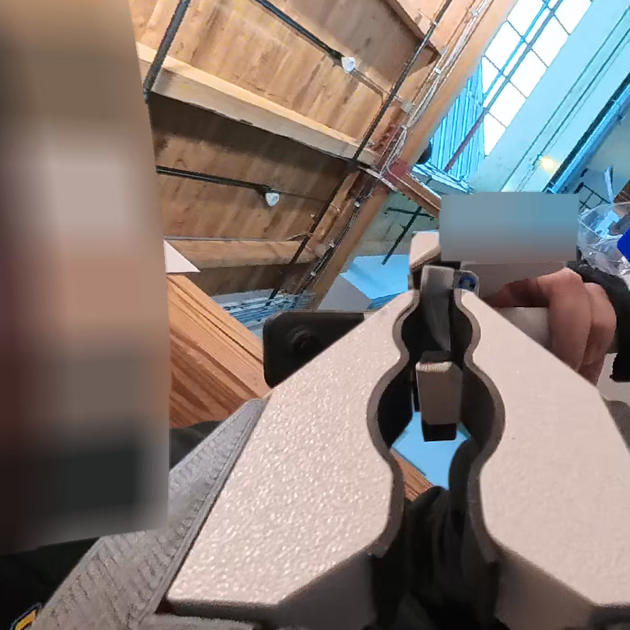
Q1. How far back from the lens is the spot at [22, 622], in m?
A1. 0.300 m.

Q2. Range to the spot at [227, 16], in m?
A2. Estimated at 3.569 m.

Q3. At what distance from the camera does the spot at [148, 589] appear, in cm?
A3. I'd estimate 6.9 cm.

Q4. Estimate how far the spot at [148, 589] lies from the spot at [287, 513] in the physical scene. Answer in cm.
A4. I get 1.8 cm.

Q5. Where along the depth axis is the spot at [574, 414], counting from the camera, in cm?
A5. About 8.3 cm from the camera.

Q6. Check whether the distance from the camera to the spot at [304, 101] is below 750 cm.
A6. yes

